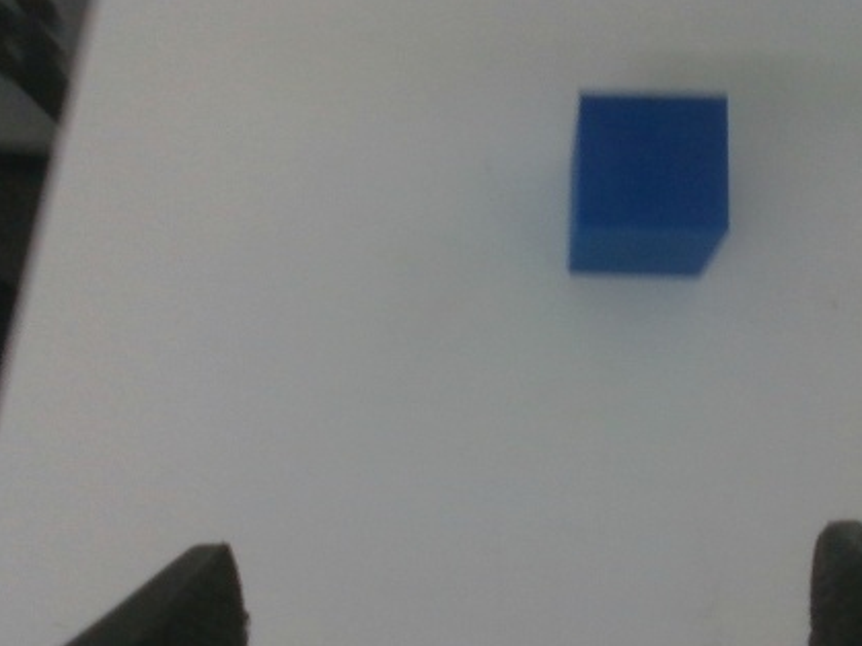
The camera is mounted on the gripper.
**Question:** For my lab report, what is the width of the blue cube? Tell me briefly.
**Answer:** Close to 4.9 cm.

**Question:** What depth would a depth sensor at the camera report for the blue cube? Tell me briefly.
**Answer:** Roughly 30.0 cm from the viewpoint.

